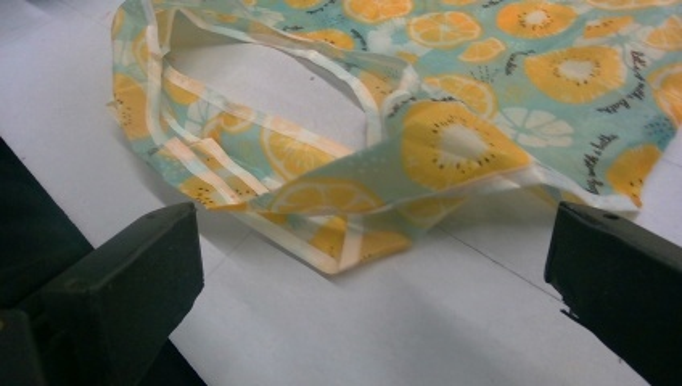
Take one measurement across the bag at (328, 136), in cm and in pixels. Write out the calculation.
Physical span ~ 26.7 cm
Opposite edges: (127, 136), (673, 136)
Span in pixels = 673 - 127 = 546 px
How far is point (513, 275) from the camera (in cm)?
14.5
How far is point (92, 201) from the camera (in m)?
0.19
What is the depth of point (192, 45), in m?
0.26
